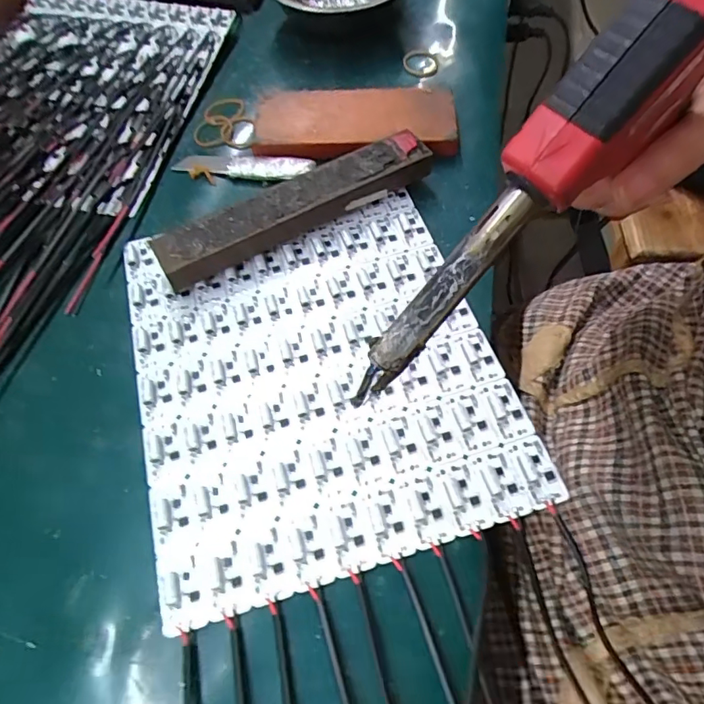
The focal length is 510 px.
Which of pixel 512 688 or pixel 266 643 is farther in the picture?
pixel 512 688

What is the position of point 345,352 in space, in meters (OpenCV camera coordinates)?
(-0.004, 0.000, 0.296)

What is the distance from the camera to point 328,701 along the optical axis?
21.4cm

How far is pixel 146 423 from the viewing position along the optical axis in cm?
27.9

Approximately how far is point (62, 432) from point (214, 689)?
15.4cm

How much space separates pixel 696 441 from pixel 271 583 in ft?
0.746

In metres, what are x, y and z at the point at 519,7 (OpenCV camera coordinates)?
(0.187, -0.385, 0.568)

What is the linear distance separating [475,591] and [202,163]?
33.7 cm

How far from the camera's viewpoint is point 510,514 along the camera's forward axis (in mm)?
246

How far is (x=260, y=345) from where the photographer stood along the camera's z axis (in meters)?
0.300

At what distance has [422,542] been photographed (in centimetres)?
24.2

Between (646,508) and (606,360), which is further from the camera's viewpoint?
(606,360)

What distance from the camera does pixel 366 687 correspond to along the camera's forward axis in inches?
8.43

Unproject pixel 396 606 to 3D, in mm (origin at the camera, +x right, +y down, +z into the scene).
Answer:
(20, 116, 231)

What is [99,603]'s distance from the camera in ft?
0.769

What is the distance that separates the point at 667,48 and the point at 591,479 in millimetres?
216

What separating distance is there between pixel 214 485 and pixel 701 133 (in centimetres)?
26.7

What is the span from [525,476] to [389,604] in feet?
0.296

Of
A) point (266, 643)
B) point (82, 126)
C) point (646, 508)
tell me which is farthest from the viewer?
point (82, 126)

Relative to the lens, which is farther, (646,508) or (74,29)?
(74,29)

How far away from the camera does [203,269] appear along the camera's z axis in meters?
0.315

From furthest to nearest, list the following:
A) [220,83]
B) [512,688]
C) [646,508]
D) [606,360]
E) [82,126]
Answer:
[220,83]
[82,126]
[606,360]
[512,688]
[646,508]

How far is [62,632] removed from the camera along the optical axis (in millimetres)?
229
